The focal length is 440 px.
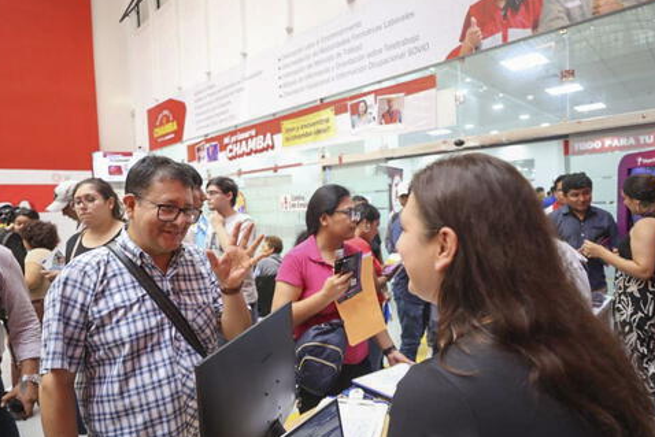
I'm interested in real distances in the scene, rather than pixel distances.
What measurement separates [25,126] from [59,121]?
0.63m

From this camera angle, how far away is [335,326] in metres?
1.98

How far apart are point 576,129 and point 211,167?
19.0ft

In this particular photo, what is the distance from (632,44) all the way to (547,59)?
58cm

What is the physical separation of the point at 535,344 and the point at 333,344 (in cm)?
134

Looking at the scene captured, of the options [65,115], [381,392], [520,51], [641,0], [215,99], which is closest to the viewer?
[381,392]

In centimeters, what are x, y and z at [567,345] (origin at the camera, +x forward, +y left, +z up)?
(69, -37, -20)

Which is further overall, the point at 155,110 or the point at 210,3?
the point at 155,110

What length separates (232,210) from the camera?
12.1 ft

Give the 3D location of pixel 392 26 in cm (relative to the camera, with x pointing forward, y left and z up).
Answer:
(474, -69, 203)

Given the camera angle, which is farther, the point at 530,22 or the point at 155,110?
the point at 155,110

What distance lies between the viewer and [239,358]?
1.02 metres

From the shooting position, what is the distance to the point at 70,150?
9035 mm

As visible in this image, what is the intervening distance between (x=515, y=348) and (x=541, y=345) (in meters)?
0.04

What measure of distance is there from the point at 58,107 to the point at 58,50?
1161mm

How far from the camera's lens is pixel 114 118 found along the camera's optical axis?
31.9 ft

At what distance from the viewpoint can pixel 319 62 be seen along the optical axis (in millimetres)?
5593

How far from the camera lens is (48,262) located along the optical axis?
3058 mm

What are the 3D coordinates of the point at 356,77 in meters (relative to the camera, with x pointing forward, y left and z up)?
(5.14, -0.34, 1.63)

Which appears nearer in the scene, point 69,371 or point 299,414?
point 69,371

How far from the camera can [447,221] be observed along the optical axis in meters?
0.77

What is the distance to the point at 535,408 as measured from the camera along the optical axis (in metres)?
0.62

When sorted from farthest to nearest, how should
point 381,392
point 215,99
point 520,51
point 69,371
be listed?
point 215,99 → point 520,51 → point 381,392 → point 69,371
